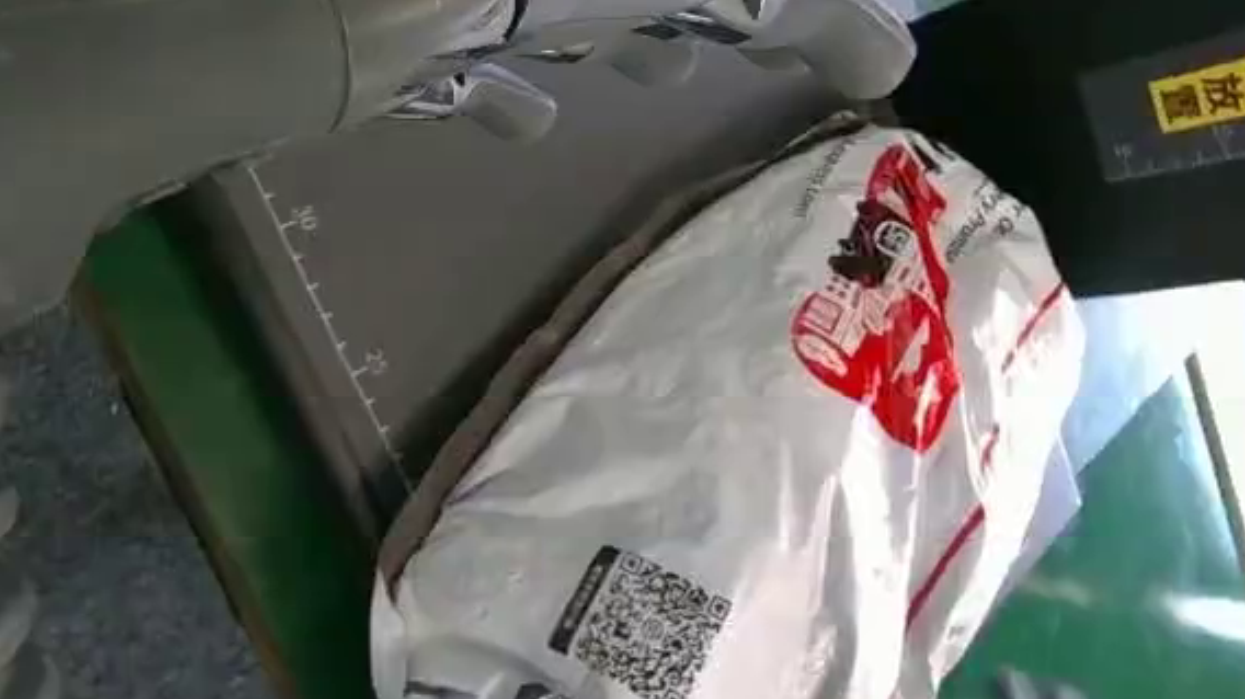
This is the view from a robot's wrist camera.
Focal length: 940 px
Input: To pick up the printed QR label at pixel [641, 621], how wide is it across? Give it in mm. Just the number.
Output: 40
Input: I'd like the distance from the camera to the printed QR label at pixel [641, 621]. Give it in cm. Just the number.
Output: 25.2
